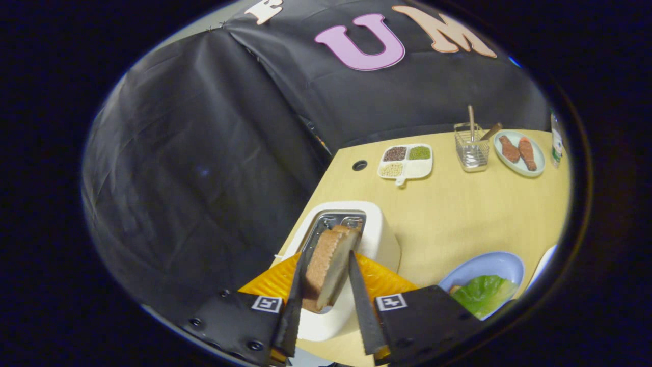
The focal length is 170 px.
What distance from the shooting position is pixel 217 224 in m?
0.438

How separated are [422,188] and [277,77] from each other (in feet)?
2.540

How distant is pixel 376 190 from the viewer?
1.471 ft

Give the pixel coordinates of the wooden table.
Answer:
[458, 214]

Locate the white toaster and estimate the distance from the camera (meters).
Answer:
[380, 239], 0.161 meters

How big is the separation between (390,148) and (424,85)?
34.1 centimetres

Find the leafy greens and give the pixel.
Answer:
(481, 294)

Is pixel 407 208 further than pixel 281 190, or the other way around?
pixel 281 190

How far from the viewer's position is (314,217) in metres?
0.223

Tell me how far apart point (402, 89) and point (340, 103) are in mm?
278

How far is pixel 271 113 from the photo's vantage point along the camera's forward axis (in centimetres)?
59.3

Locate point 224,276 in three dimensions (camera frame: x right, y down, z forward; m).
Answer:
(-0.372, 0.343, 0.412)

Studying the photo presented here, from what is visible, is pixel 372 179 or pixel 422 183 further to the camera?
pixel 372 179

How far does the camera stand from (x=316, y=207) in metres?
0.238

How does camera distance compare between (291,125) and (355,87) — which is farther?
(291,125)

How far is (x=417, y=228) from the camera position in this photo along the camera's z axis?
1.010 ft

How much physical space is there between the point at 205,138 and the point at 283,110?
0.371 meters

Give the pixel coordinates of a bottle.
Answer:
(556,140)

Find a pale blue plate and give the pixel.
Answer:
(491,261)

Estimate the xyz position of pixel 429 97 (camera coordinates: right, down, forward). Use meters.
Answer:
(0.379, -0.416, 0.469)

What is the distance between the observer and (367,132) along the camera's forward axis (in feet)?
2.347

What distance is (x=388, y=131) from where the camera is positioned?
0.672 m
